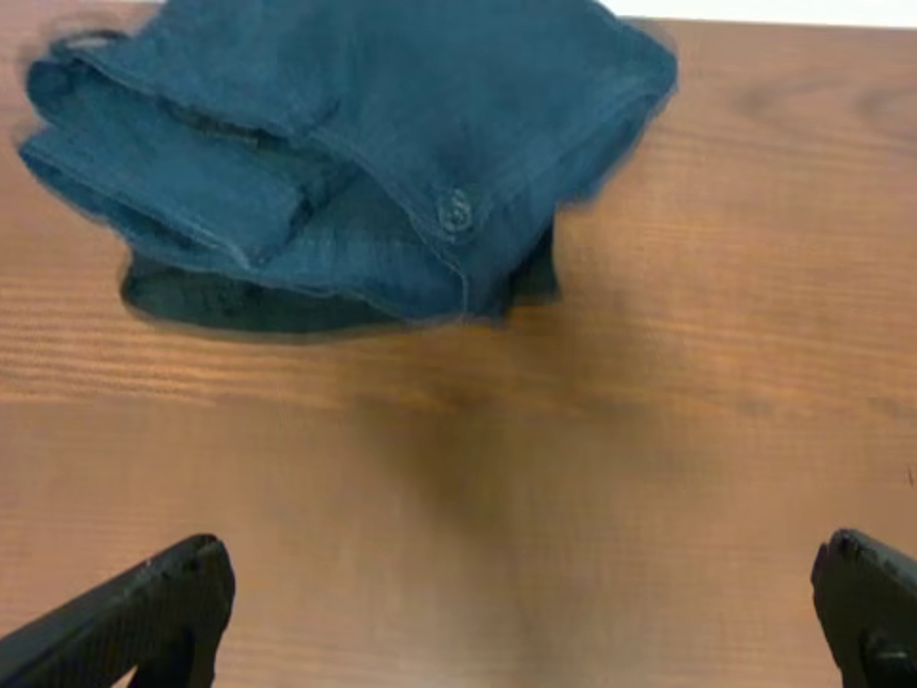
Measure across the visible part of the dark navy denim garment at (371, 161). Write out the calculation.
Actual size ≈ 29.8 cm
Edges: (25, 161), (618, 161)
Size in pixels = 618 − 25 = 593 px
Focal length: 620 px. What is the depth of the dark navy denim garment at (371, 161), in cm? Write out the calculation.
Distance = focal length × actual size ÷ size in pixels = 620 × 29.8 ÷ 593 = 31.2 cm
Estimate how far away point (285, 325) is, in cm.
37.3
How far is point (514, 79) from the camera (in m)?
0.332
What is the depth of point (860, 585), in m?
0.083
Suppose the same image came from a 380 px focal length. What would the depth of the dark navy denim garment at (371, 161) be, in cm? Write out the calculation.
Distance = focal length × actual size ÷ size in pixels = 380 × 29.8 ÷ 593 = 19.1 cm
